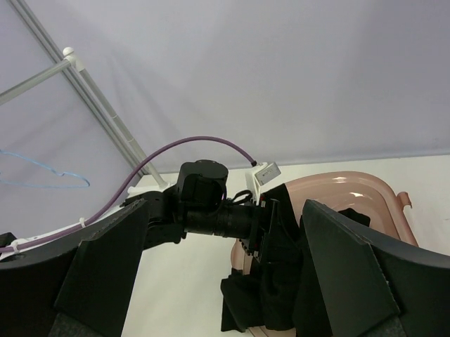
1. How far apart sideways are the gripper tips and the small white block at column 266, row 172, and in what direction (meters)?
It comes to 0.066 m right.
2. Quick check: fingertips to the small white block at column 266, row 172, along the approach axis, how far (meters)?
The small white block at column 266, row 172: 0.206 m.
